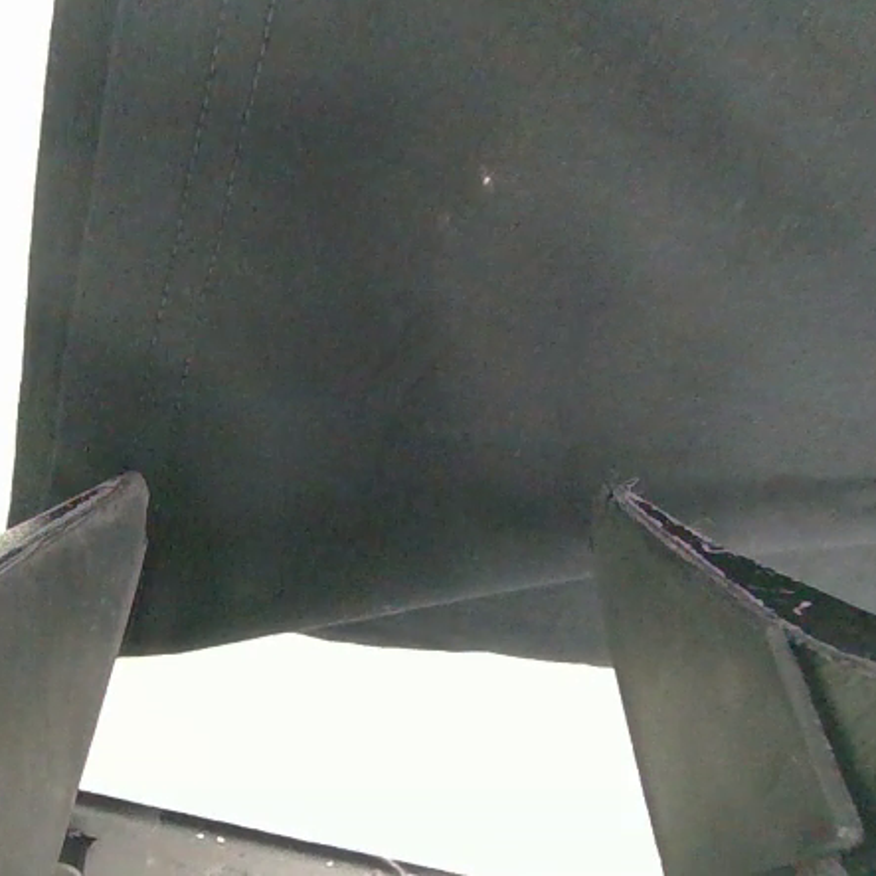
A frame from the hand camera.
the black hem at (x=232, y=610) distance (gripper tips): 5.3 cm
